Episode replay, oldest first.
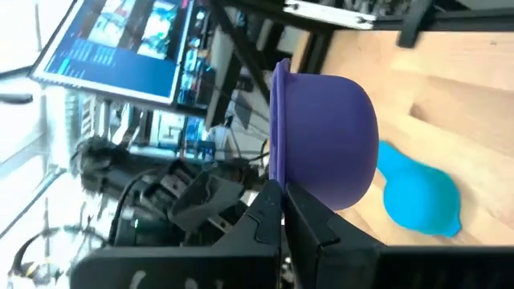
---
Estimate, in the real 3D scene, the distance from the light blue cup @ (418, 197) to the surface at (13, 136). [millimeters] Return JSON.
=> {"result_mm": 4818}
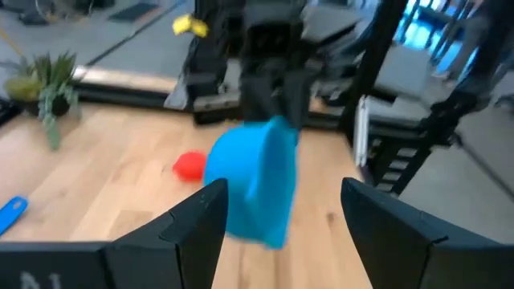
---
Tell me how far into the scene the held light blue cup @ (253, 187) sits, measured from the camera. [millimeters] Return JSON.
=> {"result_mm": 122}
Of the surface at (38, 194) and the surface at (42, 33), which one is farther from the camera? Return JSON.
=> {"result": "surface at (42, 33)"}
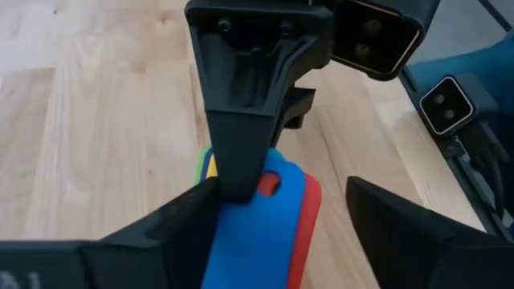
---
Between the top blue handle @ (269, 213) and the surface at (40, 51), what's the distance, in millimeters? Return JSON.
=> {"result_mm": 336}
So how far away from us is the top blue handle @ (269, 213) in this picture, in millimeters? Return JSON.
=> {"result_mm": 94}
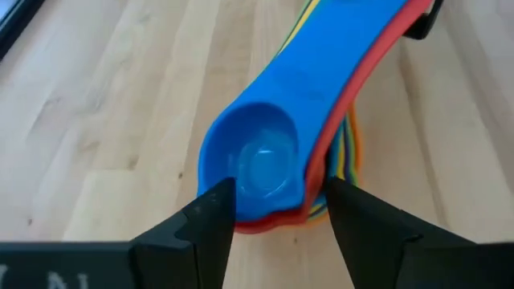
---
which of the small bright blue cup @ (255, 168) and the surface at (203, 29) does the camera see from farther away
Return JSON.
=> {"result": "surface at (203, 29)"}
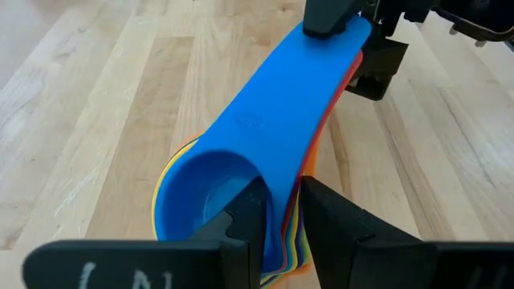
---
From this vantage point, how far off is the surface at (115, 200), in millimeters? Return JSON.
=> {"result_mm": 193}
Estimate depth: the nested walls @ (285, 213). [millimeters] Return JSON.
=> {"result_mm": 90}
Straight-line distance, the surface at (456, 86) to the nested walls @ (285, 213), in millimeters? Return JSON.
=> {"result_mm": 277}
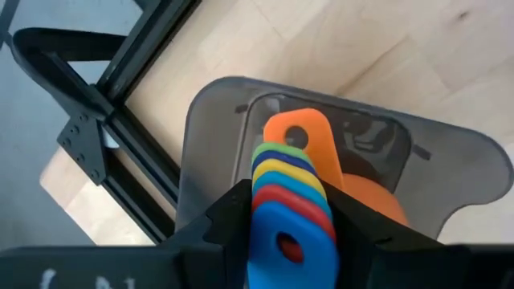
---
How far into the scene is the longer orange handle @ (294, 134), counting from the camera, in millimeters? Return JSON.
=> {"result_mm": 118}
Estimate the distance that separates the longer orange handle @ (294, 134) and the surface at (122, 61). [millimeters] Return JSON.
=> {"result_mm": 162}
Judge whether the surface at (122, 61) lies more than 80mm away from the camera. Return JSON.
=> {"result": true}
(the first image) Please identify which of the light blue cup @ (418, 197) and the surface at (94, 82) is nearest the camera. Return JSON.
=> {"result": "light blue cup @ (418, 197)"}
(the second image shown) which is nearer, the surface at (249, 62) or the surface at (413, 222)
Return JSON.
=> {"result": "surface at (413, 222)"}
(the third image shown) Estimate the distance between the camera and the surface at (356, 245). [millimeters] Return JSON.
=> {"result_mm": 208}
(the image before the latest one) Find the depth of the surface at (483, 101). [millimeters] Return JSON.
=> {"result_mm": 254}
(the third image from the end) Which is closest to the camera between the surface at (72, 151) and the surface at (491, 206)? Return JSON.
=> {"result": "surface at (491, 206)"}
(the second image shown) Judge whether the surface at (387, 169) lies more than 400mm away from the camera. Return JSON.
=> {"result": true}
